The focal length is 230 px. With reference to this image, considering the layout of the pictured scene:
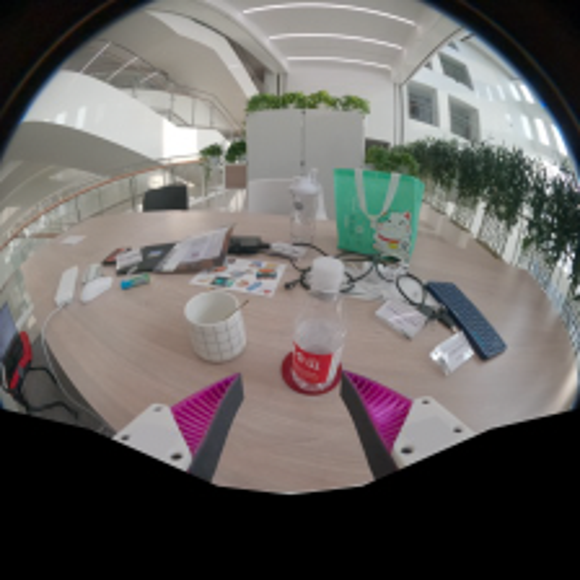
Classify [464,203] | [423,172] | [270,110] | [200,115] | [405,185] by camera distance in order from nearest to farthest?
[405,185] < [270,110] < [464,203] < [423,172] < [200,115]

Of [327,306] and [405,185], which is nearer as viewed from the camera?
[327,306]

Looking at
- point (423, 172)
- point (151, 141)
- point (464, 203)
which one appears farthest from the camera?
point (423, 172)

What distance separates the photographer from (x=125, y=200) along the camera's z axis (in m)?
3.087

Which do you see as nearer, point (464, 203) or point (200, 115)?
point (464, 203)

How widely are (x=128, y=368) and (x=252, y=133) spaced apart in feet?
10.439

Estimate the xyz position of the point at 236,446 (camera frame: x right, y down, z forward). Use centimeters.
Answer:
(-6.4, 18.6, 21.3)

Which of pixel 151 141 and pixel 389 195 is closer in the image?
pixel 389 195

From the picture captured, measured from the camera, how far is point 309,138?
7.994 ft

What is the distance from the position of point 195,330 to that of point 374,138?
7242mm

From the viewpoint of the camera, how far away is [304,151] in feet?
8.358

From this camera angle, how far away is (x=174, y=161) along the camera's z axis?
12.318 ft

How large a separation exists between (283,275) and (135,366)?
387 mm

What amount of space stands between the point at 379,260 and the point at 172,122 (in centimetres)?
520.9

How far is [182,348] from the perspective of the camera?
1.112 ft

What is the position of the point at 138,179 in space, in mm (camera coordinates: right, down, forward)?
(-2916, -2075, 3175)

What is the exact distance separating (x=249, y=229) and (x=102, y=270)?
0.588 m

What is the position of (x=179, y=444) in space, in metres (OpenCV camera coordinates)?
(-0.043, 0.060, 0.063)

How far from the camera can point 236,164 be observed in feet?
9.574

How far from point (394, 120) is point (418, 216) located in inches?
270.94

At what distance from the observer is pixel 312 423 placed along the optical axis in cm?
24.6

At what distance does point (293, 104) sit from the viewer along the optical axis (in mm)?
2239

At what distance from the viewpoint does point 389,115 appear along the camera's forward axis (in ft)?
15.499
